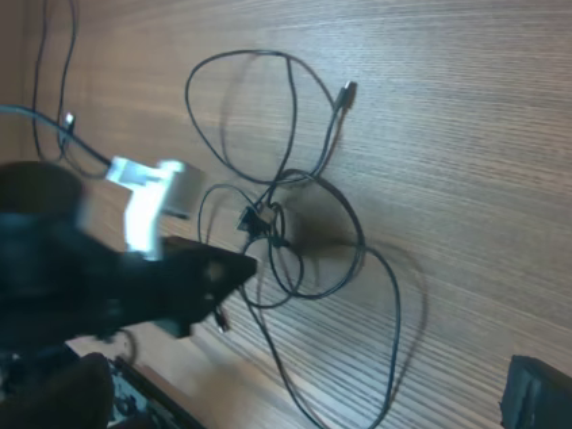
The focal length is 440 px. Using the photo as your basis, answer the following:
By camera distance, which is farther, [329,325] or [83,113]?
[83,113]

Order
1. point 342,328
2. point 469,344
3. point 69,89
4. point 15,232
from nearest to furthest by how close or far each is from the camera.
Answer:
point 15,232, point 469,344, point 342,328, point 69,89

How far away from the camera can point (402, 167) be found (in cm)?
34.0

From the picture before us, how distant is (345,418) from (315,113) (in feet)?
0.906

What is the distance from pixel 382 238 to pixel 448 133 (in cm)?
9.8

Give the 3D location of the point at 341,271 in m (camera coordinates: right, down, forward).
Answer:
(0.049, 0.050, 0.383)

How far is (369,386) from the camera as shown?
0.370 meters

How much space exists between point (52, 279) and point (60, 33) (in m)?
0.603

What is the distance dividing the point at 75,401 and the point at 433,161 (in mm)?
293

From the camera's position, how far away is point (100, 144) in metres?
0.655

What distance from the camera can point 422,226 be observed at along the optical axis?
331 millimetres

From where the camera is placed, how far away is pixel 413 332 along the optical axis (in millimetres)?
341

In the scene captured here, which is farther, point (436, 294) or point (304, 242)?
point (304, 242)

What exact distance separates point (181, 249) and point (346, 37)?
221 millimetres

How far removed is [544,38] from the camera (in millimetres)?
269

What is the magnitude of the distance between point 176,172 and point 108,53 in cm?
38.9

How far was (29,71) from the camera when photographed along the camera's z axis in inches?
32.07

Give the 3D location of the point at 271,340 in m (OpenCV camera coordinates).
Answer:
(-0.014, 0.127, 0.446)

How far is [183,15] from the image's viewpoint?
51.5 cm

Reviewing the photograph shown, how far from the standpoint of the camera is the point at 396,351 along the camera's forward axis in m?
0.351

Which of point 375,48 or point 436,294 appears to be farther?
point 375,48

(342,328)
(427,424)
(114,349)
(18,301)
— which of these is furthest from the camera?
(114,349)

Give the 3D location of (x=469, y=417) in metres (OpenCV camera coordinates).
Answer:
(0.136, 0.150, 0.313)
